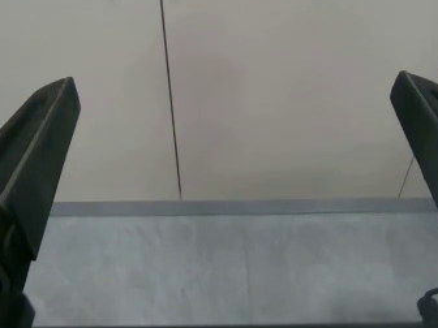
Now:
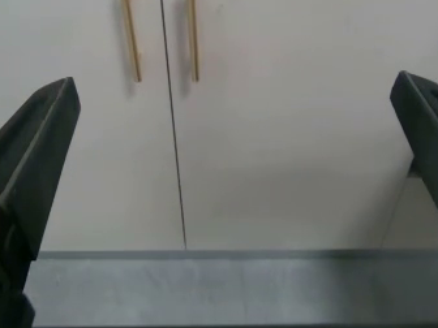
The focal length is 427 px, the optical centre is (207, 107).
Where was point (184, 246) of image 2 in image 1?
[179, 196]
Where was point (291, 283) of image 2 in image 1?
[298, 237]
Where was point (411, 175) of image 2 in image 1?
hidden
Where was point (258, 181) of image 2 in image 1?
[262, 109]
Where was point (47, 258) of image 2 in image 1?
hidden
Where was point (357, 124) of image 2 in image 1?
[377, 33]
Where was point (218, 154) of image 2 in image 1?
[216, 73]
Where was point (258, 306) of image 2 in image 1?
[262, 262]
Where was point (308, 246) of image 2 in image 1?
[317, 194]
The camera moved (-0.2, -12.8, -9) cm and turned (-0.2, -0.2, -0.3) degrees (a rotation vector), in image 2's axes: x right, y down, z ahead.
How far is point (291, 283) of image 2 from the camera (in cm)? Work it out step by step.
In image 1: (298, 237)
Lens distortion: small
With the camera's turn undone = (298, 237) rotated by (0.2, 0.2, 0.3) degrees = (299, 236)
Disparity in y = 236 − 283 = -47 px
Pixels from centre = 236 − 107 = 129 px
Depth = (focal length × move down − pixels from centre × move ahead) / disparity = (427 × (-12.8) − 129 × (-9)) / (-47) = (-5465.6 − (-1161)) / (-47) = -4304.6 / (-47) = 91.6 cm
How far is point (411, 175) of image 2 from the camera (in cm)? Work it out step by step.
In image 1: hidden, so can't triangulate
Depth by eye ≈ 73.6 cm
